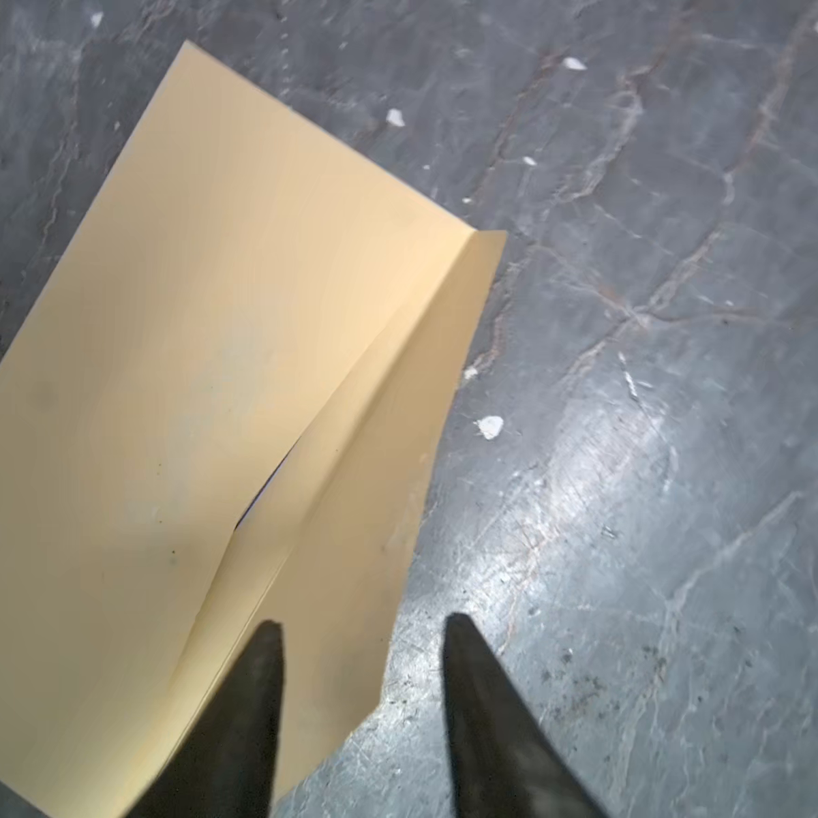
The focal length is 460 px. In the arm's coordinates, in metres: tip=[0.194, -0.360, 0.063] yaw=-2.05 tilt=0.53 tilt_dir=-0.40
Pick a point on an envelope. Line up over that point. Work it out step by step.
Envelope: pixel (180, 484)
Spot straight below the gripper: (366, 569)
Error right in the image ≈ -0.059 m
Error up in the image ≈ 0.025 m
Image right, in the arm's axes = (cos(yaw), sin(yaw)) = (cos(-2.05), sin(-2.05)) = (-0.461, -0.887)
Image up, in the arm's axes = (-sin(yaw), cos(yaw)) = (0.887, -0.461)
Move = error right × image right + error up × image up = -0.059 × (-0.461, -0.887) + 0.025 × (0.887, -0.461) = (0.049, 0.041) m
Goal = tip + move = (0.194, -0.360) + (0.049, 0.041) = (0.243, -0.319) m
Length of the move = √(0.049² + 0.041²) = 0.064 m
Lined up before moving (within 0.02 m)? 0.064 ≥ 0.02, so no
